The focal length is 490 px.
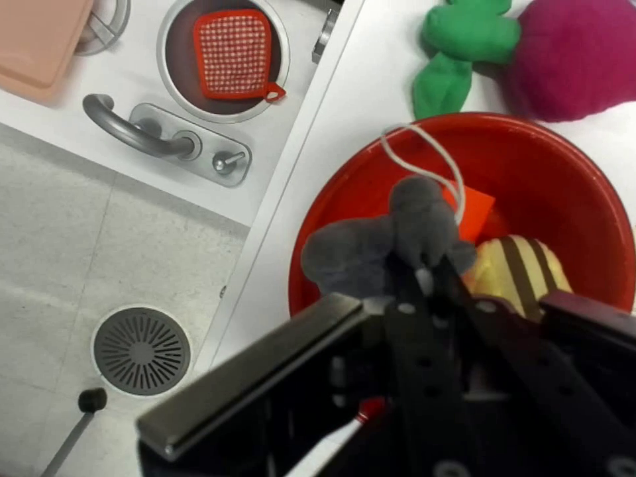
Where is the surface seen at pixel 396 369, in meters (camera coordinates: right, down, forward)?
(0.016, 0.026, 0.095)

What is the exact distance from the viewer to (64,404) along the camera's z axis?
1.229 metres

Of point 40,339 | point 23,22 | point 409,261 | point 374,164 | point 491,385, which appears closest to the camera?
point 491,385

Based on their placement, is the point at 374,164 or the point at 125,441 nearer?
the point at 374,164

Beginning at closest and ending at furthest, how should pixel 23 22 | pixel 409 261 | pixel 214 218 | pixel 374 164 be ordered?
1. pixel 409 261
2. pixel 374 164
3. pixel 23 22
4. pixel 214 218

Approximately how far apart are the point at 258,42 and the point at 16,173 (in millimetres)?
777

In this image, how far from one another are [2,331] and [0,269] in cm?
15.4

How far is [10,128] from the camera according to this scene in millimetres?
1087

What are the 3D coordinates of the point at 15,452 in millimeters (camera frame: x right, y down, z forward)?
(-761, 541, 1258)

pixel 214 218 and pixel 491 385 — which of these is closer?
pixel 491 385

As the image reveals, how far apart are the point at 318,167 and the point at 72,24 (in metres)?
0.478

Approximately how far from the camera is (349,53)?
0.246 meters

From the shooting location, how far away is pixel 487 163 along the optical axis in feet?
0.760

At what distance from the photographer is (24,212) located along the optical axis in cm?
112.2

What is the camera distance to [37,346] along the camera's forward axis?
47.04 inches

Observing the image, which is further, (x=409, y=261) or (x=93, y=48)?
(x=93, y=48)

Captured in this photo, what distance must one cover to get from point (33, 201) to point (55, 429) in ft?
1.893

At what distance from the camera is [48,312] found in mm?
1175

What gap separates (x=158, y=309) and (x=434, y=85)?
1052mm

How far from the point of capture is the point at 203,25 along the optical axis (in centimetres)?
62.0

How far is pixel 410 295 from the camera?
13.7 centimetres

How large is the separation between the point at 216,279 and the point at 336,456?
3.563ft

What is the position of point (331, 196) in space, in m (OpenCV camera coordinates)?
(0.006, -0.018, 0.211)
